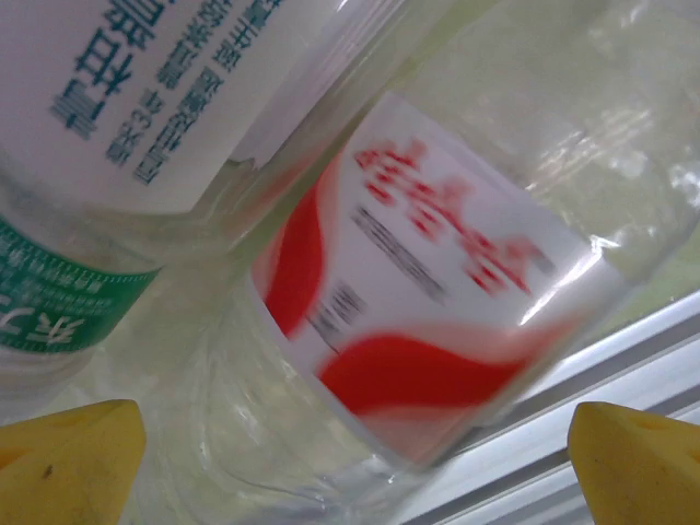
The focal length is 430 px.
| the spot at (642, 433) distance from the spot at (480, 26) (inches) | 4.0 |
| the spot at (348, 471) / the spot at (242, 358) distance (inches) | 2.5 |
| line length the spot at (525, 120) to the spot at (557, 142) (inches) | 0.5 |
